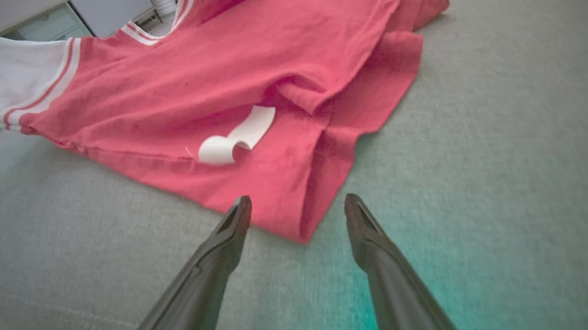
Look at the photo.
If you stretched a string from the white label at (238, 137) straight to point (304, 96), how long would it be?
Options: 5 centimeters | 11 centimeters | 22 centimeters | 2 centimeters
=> 5 centimeters
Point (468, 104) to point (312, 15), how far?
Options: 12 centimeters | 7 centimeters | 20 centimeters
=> 12 centimeters
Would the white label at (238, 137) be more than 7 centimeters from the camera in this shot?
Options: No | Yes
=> Yes
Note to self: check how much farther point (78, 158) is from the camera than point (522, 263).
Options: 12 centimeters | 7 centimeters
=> 12 centimeters
